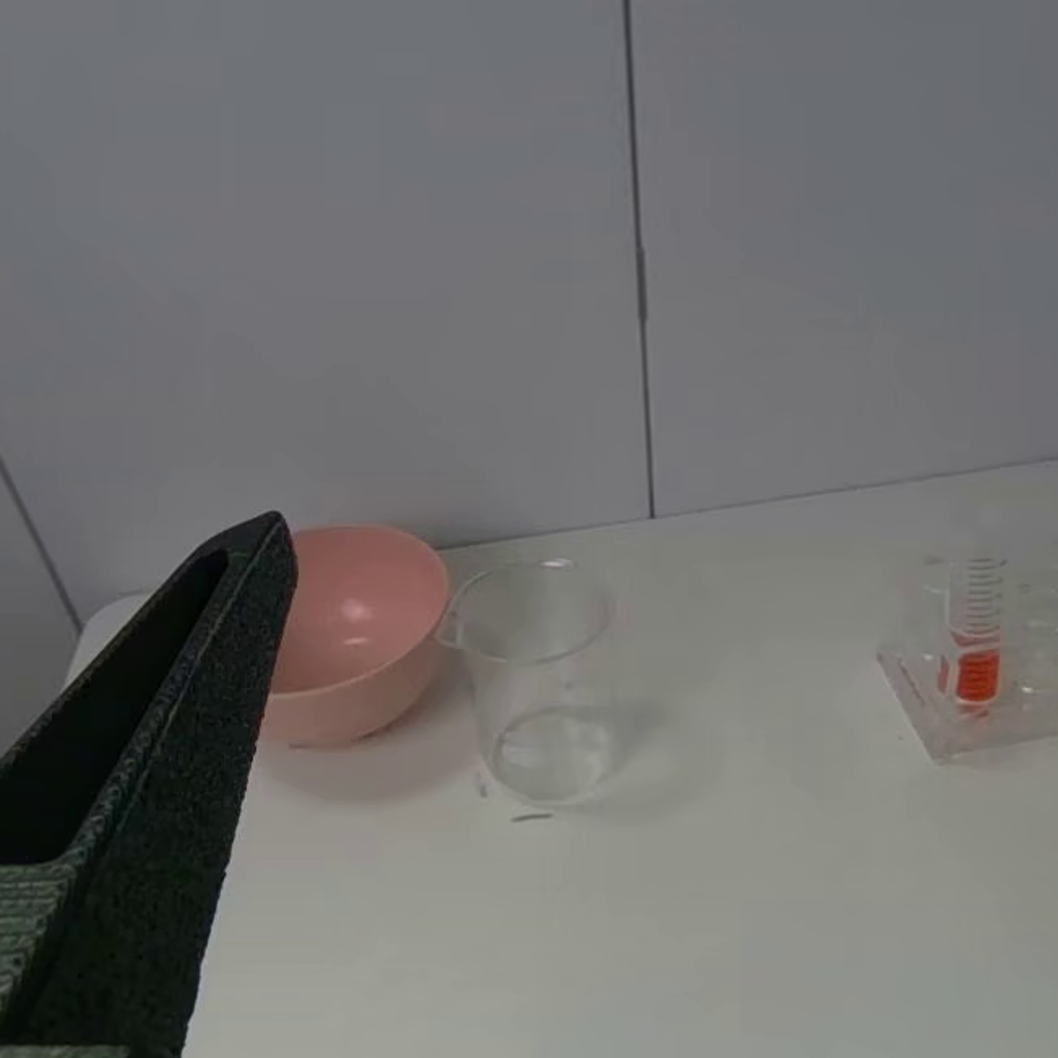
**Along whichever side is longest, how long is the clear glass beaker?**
12.4 cm

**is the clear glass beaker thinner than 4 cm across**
No

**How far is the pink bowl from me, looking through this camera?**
62.2 cm

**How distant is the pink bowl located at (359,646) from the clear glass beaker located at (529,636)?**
12.3 cm

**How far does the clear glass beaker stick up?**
8.0 cm

